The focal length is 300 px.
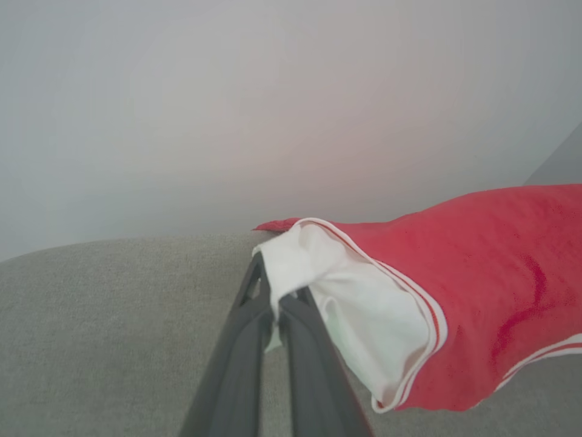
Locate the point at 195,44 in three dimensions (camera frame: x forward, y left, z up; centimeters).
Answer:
(32.8, 10.9, 20.1)

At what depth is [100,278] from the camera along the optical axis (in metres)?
0.269

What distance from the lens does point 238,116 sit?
16.10 inches

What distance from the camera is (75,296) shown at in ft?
0.835

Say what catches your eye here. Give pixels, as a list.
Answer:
- garment (527, 274)

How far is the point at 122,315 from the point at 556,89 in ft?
2.003

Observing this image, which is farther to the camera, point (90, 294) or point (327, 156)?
point (327, 156)

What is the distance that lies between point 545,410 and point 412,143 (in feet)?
1.196

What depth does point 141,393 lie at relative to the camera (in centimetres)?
21.0

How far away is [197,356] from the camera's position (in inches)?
9.08

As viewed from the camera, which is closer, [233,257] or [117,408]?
[117,408]

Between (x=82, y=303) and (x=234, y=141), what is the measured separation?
0.940 feet

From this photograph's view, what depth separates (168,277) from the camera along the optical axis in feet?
0.906

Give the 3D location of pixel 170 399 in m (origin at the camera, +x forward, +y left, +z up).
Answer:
(0.210, 0.086, -0.130)

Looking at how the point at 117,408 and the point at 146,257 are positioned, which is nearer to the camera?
the point at 117,408

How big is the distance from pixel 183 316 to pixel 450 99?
0.437 metres

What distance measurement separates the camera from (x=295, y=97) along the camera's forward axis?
1.292ft

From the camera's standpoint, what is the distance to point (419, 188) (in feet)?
1.848
